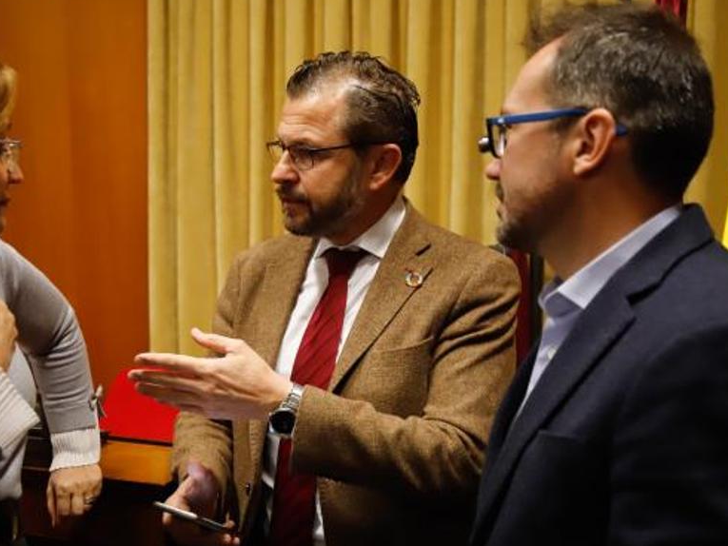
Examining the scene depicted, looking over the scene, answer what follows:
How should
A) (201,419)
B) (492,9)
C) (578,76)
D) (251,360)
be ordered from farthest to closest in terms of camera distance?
(492,9)
(201,419)
(251,360)
(578,76)

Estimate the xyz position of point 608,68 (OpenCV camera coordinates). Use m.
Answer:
(0.33, -0.28, 1.10)

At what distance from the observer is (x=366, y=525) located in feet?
4.84

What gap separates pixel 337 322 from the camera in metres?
1.61

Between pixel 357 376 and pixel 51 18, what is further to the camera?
pixel 51 18

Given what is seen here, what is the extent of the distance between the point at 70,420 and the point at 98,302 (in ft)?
4.75

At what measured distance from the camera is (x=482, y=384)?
4.93 ft

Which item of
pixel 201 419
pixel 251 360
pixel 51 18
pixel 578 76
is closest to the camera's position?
pixel 578 76

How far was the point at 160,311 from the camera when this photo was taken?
9.33ft

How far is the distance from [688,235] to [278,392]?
2.38ft

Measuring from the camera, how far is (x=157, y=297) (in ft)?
9.31

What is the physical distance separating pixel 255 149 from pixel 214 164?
174 mm

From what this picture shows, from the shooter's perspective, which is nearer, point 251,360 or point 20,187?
point 251,360

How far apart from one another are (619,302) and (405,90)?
0.89 meters

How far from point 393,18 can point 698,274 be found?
1.78 meters

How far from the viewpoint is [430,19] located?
2495mm

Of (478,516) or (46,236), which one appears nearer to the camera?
(478,516)

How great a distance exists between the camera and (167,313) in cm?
285

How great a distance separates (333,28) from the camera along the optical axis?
100 inches

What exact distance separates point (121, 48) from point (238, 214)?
2.55ft

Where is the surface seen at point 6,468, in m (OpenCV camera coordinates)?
(-0.61, 0.33, 1.27)

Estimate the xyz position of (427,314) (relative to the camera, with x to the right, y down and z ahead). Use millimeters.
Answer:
(122, 81, 1533)

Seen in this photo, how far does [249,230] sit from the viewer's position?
8.93ft
